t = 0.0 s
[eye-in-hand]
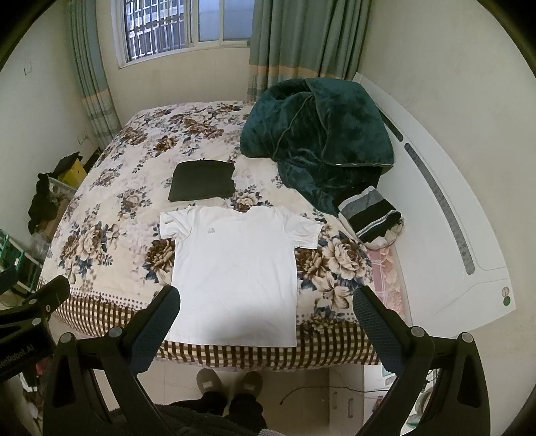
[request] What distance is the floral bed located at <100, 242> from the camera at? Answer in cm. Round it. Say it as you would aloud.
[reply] Sixty-eight centimetres
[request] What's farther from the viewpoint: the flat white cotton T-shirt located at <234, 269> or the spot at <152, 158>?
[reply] The spot at <152, 158>
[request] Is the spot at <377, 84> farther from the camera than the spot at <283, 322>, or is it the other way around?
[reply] The spot at <377, 84>
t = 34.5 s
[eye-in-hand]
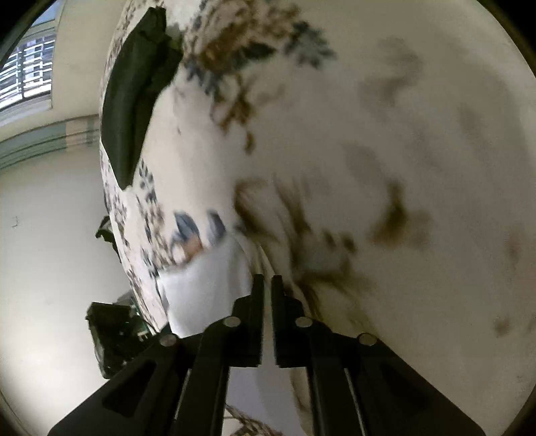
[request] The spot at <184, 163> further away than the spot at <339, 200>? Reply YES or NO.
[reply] YES
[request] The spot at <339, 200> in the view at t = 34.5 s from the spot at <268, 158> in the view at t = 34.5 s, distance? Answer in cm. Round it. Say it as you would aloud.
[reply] Five centimetres
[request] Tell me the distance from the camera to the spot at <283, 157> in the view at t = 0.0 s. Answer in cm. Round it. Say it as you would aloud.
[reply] Ninety-six centimetres
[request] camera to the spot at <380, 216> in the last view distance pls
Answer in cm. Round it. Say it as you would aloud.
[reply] Nine centimetres
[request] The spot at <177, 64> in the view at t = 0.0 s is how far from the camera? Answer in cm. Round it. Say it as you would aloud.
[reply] One hundred twenty-four centimetres
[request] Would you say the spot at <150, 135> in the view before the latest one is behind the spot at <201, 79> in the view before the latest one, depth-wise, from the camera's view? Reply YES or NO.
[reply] NO
